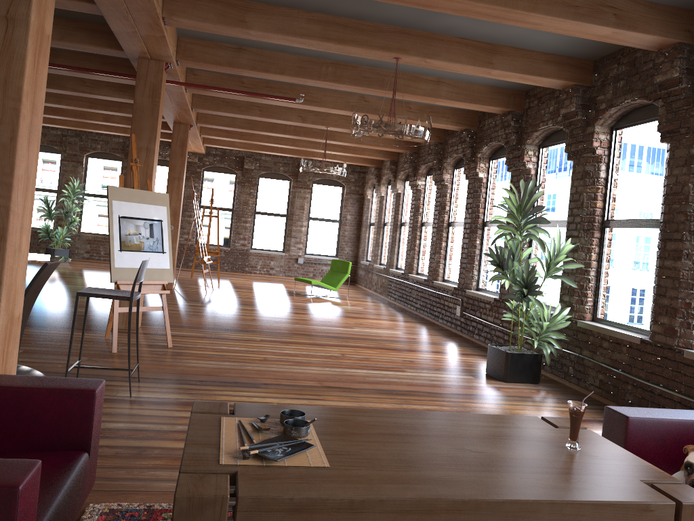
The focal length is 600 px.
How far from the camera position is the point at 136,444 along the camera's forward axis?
3.44m

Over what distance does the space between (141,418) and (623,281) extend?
4.49 meters

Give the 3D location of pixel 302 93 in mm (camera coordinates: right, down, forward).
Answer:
(-638, -1992, 8625)

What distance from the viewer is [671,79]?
491cm

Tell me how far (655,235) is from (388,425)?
4030mm

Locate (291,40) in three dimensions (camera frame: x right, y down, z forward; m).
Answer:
(-0.54, -1.85, 5.77)

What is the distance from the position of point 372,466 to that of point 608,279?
4760mm

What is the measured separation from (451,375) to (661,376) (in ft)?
6.41

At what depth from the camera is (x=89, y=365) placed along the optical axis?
5.08m

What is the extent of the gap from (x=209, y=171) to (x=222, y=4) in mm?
10902

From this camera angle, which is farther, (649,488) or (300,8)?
(300,8)

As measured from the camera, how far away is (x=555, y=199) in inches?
283

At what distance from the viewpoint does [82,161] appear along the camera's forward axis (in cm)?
1531

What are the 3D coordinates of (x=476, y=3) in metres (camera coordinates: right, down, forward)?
(0.96, -1.71, 4.46)

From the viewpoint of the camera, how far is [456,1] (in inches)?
176

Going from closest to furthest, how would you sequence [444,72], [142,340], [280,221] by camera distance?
[142,340] → [444,72] → [280,221]

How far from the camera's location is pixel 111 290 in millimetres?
4597

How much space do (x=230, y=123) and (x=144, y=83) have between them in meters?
4.52

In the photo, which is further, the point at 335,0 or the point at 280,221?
the point at 280,221

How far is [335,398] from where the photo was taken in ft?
15.8

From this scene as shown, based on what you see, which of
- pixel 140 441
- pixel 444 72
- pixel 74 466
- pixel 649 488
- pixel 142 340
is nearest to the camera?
pixel 649 488

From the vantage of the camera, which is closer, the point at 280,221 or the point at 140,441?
the point at 140,441

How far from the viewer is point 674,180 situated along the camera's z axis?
5021mm
